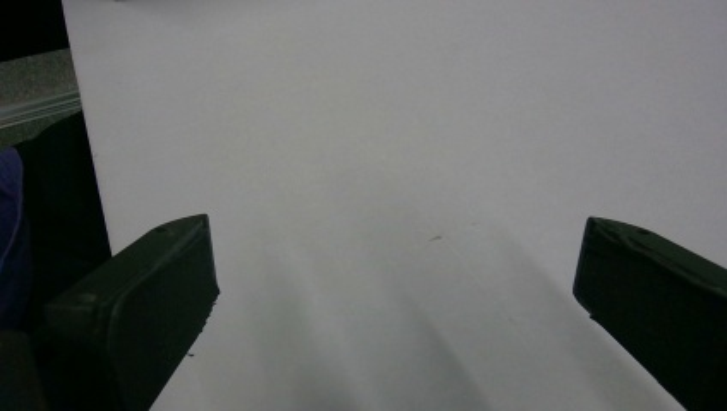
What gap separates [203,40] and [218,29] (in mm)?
16

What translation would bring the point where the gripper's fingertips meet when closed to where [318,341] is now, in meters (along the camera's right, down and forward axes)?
(-0.024, 0.041, 0.017)

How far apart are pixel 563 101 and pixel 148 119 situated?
0.762 feet

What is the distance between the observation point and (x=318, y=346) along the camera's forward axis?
0.420 feet

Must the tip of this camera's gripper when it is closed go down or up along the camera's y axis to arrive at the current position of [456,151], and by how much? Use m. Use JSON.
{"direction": "up", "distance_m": 0.034}

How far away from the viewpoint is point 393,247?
15.3cm

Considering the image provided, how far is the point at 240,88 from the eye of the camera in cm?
21.7

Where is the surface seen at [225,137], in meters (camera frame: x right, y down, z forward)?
(-0.070, -0.035, 0.191)

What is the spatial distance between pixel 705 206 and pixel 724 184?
0.072ft

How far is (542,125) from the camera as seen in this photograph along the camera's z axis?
0.661 feet

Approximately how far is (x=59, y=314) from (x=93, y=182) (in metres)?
0.17

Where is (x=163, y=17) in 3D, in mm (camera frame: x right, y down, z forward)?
(-144, -135, 267)

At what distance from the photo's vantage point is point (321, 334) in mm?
131

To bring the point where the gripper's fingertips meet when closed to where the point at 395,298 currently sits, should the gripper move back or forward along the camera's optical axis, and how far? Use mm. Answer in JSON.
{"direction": "forward", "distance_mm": 27}

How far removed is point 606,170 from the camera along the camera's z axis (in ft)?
0.59

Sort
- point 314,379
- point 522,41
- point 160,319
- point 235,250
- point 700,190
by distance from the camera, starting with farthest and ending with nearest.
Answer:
point 522,41, point 700,190, point 235,250, point 314,379, point 160,319

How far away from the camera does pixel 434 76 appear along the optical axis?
0.749ft

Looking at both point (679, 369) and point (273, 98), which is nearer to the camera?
point (679, 369)

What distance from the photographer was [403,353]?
5.01 inches

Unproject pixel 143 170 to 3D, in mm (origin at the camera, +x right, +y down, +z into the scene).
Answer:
(-105, -17, 177)

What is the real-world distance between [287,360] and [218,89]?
0.527ft

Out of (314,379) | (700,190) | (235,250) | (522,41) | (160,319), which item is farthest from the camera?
(522,41)

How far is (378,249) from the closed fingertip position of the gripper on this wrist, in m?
0.04

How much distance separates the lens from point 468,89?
0.22m

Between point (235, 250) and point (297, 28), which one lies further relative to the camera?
point (297, 28)

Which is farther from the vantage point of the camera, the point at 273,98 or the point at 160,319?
the point at 273,98

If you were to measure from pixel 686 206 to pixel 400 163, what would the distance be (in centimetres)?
13.1
